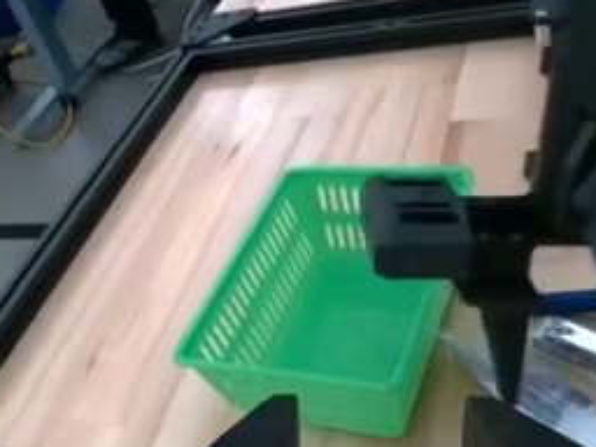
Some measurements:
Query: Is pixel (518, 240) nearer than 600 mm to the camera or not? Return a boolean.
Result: True
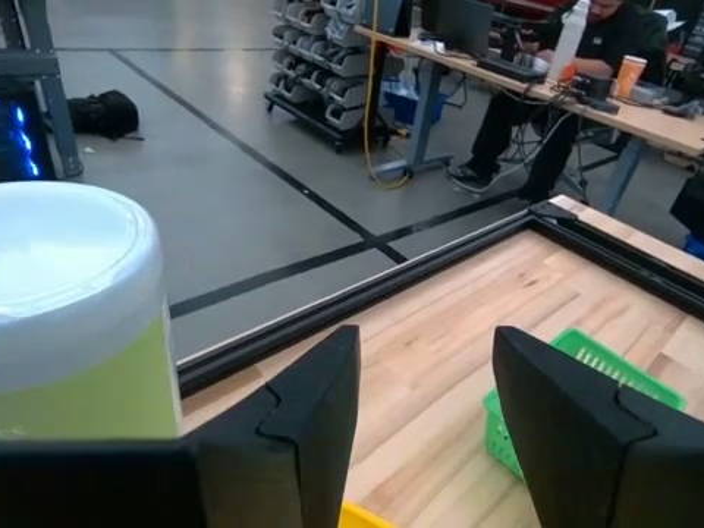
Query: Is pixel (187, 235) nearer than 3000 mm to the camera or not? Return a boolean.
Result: True
